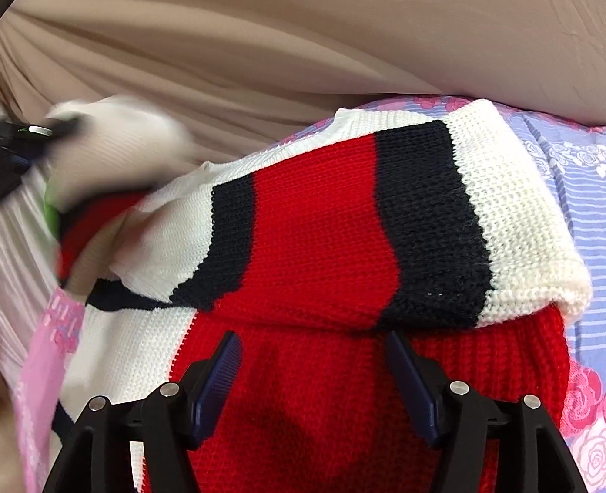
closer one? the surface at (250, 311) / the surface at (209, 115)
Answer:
The surface at (250, 311).
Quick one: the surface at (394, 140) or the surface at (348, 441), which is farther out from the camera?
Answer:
The surface at (394, 140).
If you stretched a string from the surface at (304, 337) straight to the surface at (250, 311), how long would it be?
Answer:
3.6 centimeters.
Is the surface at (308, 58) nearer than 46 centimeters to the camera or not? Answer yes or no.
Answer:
Yes.
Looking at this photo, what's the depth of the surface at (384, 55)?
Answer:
23.2 centimeters.
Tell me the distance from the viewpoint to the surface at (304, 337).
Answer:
12.9 centimeters.
